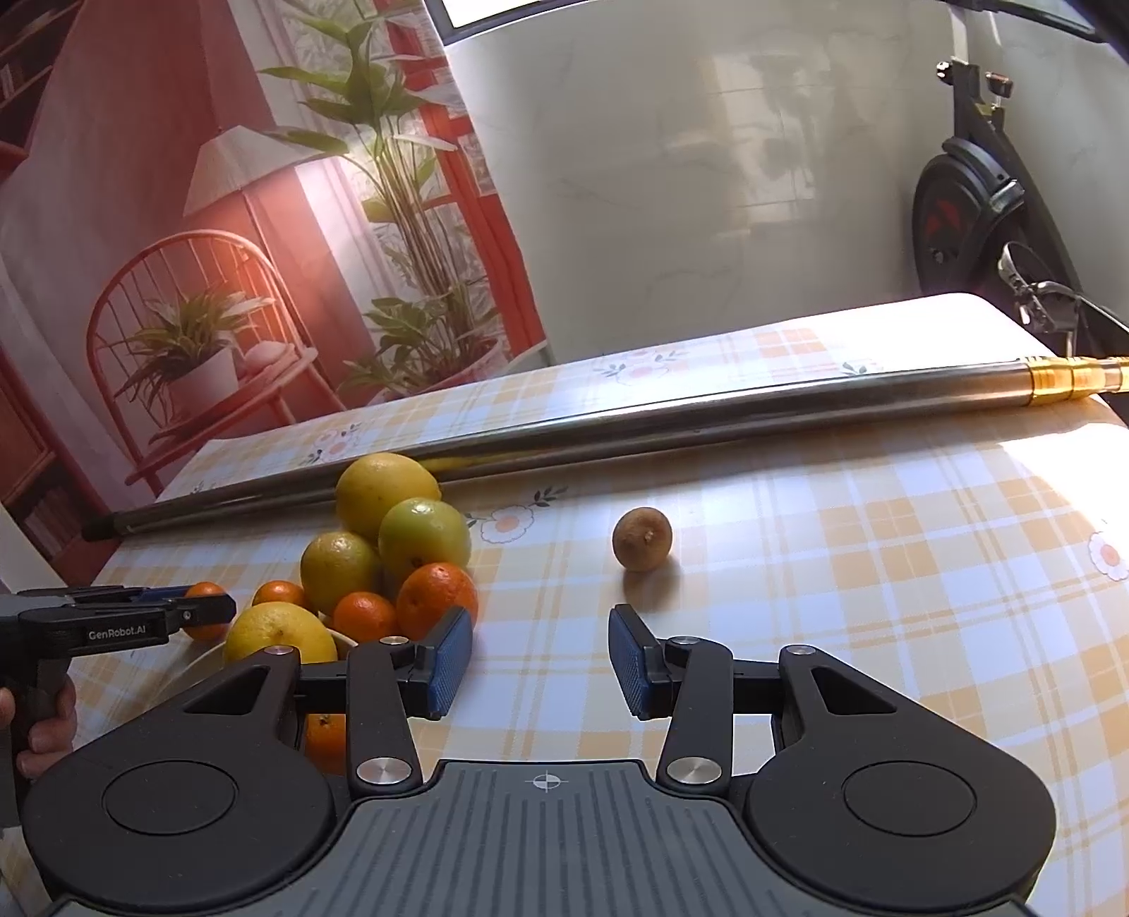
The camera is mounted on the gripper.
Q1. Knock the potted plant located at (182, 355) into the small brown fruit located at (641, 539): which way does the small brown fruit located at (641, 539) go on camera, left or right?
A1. right

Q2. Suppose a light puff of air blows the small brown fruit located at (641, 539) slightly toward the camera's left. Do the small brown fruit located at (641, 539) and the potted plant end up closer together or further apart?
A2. closer together

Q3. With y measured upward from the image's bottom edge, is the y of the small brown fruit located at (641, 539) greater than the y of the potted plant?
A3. no

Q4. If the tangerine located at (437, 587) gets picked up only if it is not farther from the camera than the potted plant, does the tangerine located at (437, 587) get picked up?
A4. yes

